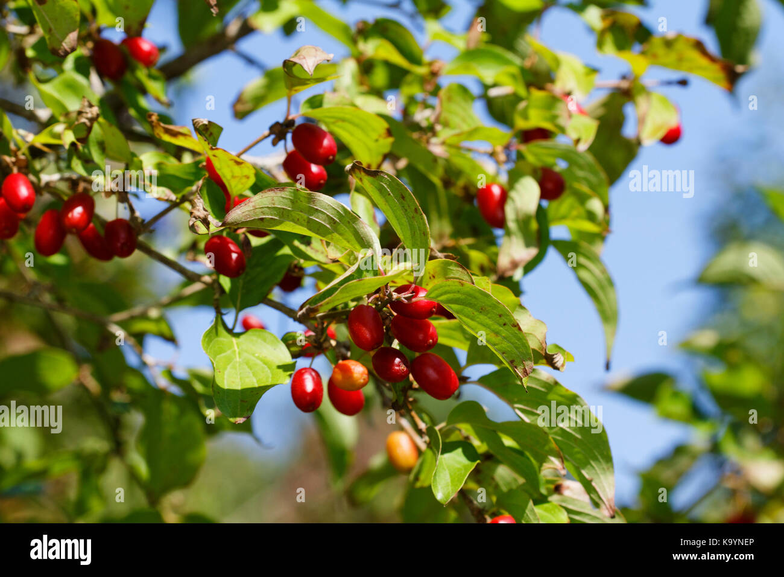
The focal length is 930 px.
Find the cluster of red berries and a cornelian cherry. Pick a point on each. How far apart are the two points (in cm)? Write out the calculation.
Cluster of red berries: at (383, 355), depth ~ 31.0 cm
Cornelian cherry: at (434, 376), depth ~ 31.4 cm
Offset in the image plane ~ 1.9 cm
Depth offset = 31.4 - 31.0 = 0.4 cm
Total distance = sqrt(offset in the image plane**2 + depth offset**2) = sqrt(1.9**2 + 0.4**2) = 1.9 cm
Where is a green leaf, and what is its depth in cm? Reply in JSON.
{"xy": [304, 218], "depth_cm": 30.2}
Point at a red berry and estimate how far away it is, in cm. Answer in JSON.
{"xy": [417, 304], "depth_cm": 29.8}
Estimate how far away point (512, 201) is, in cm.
39.8
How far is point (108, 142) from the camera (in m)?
0.36
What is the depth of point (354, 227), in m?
0.31
